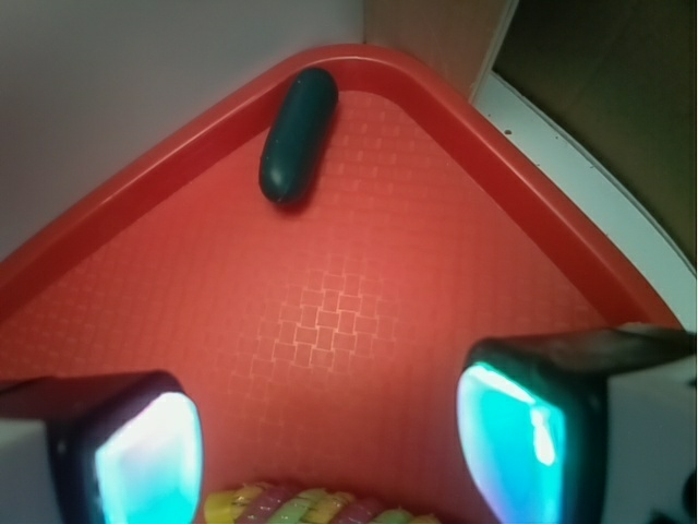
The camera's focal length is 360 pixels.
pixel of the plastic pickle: <298, 133>
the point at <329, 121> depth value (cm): 17
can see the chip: No.
